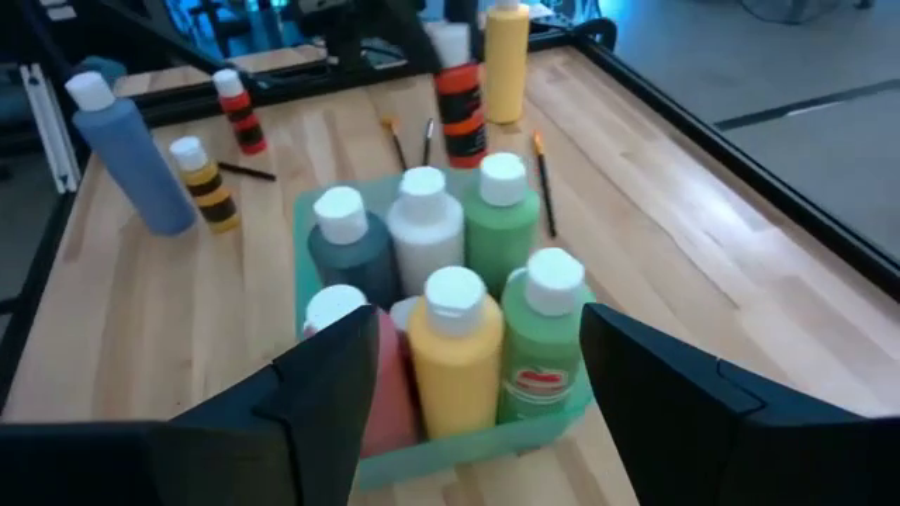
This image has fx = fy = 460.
**How about the white cap @ (339, 210), does it exceed 6.2 centimeters across?**
nope

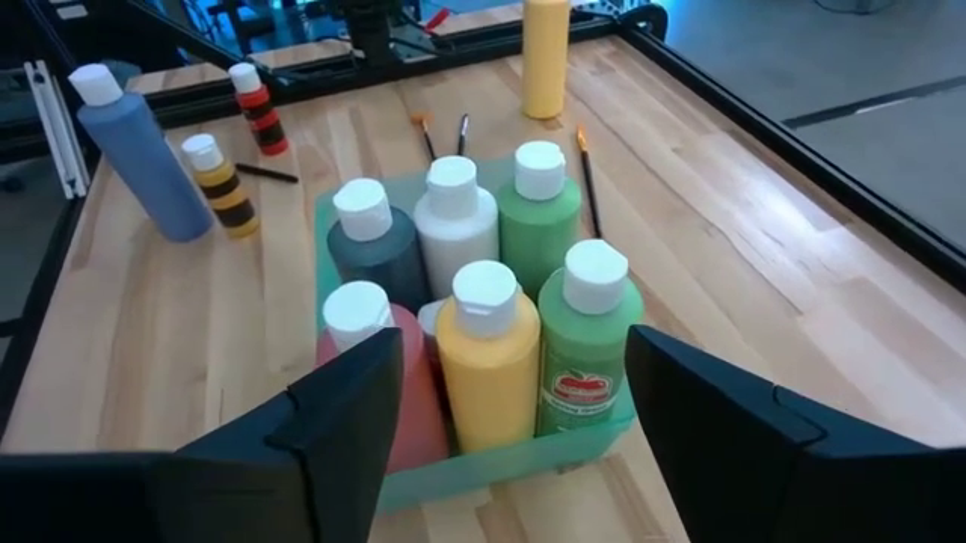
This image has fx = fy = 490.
**How about the purple bottle @ (118, 121), does it exceed 11 centimeters across?**
nope

